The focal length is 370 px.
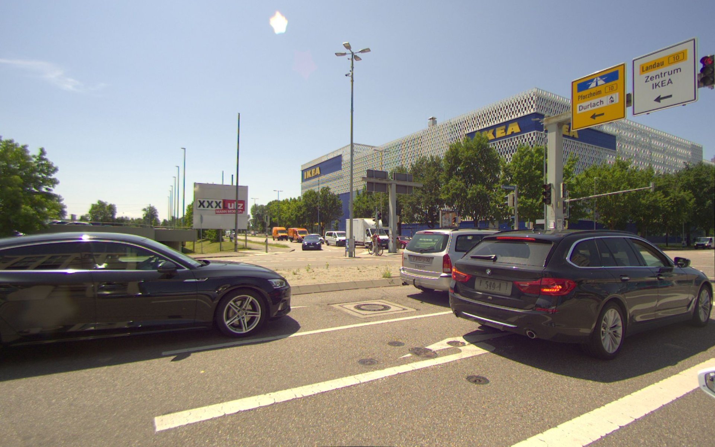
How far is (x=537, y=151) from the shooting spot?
56919 mm

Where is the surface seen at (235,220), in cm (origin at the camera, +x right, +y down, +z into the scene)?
(-1241, -52, 3643)

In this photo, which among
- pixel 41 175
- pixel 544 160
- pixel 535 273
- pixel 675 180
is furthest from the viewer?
pixel 675 180

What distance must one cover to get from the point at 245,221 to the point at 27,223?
16339 mm

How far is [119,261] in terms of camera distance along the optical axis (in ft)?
17.5

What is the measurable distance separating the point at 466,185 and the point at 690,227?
154ft

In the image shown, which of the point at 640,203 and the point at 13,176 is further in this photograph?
the point at 640,203

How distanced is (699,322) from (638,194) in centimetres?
5860

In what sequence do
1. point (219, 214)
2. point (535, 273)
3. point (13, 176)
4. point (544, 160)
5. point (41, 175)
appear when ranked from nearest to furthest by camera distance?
1. point (535, 273)
2. point (544, 160)
3. point (13, 176)
4. point (41, 175)
5. point (219, 214)

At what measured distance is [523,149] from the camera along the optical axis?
188ft

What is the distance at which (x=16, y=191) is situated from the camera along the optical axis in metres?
23.2

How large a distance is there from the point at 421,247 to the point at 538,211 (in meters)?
57.0

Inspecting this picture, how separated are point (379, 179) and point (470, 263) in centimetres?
2660

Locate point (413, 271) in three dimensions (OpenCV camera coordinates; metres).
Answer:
(1.12, 0.92, 7.68)

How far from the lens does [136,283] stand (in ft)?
14.5

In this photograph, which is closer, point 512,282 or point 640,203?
point 512,282

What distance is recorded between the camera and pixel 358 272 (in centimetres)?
1045

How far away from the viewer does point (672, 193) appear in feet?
196

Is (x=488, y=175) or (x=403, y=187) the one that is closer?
(x=403, y=187)

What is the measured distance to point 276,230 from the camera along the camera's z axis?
72657mm

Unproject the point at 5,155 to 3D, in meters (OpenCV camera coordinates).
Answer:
(-22.84, -4.34, 23.58)

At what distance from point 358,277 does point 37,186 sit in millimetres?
27206

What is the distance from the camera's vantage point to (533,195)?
5407cm
